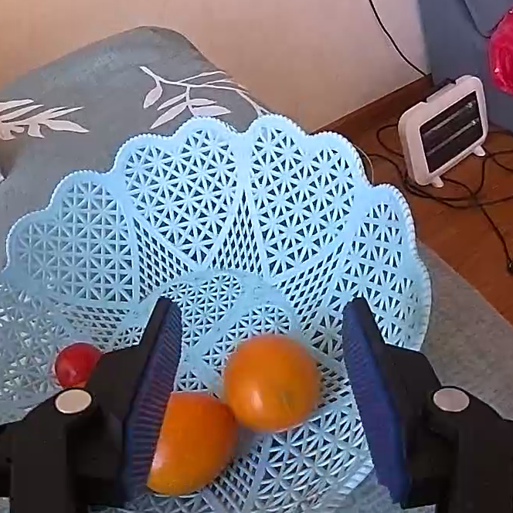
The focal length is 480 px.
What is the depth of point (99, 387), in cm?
8.1
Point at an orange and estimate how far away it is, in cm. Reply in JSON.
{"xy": [271, 382], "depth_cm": 15.4}
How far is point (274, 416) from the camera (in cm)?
15.1
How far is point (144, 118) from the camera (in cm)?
41.4
